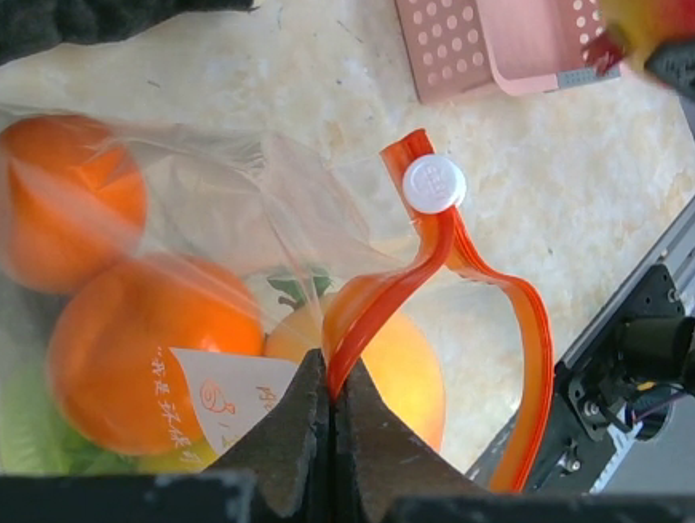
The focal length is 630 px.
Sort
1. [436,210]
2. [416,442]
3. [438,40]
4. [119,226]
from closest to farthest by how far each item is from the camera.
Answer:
[416,442] → [436,210] → [119,226] → [438,40]

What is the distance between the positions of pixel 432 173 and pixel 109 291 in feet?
0.475

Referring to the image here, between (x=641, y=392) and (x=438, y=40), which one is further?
(x=641, y=392)

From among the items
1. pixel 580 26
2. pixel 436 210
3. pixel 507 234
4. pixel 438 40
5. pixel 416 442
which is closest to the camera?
pixel 416 442

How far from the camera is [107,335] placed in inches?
9.06

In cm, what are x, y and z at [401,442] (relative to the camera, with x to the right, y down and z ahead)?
(0.8, 2.7, 9.1)

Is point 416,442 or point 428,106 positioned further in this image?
point 428,106

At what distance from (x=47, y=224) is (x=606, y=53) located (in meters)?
0.235

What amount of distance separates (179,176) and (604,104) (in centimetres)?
44.5

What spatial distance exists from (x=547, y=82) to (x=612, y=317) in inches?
10.43

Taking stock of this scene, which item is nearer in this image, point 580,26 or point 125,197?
point 125,197

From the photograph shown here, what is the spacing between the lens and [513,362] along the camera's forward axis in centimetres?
52.8

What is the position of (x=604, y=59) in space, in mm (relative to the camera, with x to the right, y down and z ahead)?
(104, -82, 258)

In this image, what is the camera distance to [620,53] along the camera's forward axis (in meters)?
0.249

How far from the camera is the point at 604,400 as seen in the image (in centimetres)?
57.6

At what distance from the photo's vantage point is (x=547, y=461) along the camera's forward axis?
0.539m

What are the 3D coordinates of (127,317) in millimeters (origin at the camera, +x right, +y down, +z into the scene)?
(-83, 21, 231)

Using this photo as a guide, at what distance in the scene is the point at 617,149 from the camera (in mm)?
629

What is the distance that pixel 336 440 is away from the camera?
3.80 inches

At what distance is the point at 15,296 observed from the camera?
320 mm

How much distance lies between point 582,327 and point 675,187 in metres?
0.223

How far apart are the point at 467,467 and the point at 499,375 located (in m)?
0.080

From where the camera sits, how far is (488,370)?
0.510 metres
